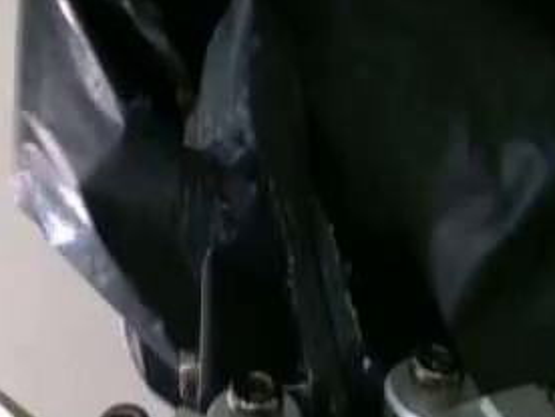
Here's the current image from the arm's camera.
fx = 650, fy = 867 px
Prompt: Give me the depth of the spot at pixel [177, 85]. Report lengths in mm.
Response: Approximately 159 mm

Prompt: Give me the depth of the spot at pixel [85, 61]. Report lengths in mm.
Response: Approximately 160 mm

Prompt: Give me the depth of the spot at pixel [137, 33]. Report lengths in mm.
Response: Approximately 164 mm

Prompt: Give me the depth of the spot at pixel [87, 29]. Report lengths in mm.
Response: Approximately 161 mm

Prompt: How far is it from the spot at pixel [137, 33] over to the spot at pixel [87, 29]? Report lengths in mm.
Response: Approximately 13 mm

